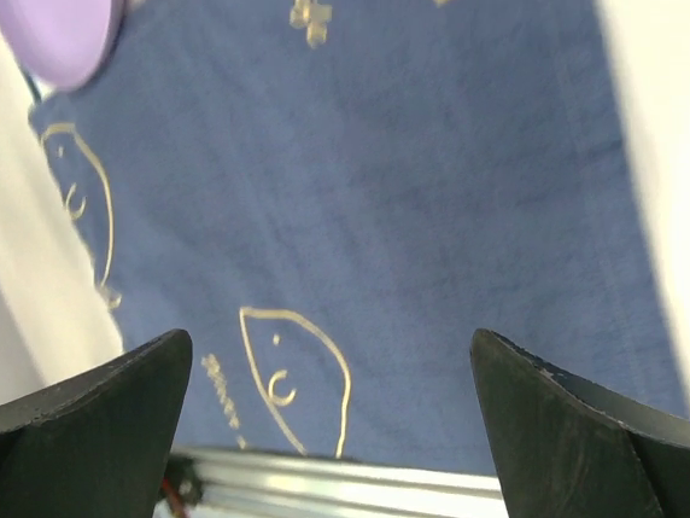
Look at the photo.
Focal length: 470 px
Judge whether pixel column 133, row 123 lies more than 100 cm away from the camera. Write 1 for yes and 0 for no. 0
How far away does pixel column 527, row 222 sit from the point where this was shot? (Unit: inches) Approx. 10.6 in.
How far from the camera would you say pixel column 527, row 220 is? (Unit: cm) Approx. 26.8 cm.
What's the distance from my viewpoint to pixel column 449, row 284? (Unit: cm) Approx. 30.6 cm.
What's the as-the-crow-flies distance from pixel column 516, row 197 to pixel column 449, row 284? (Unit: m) Approx. 0.070 m.
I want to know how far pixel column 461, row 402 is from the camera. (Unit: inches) Approx. 12.9 in.
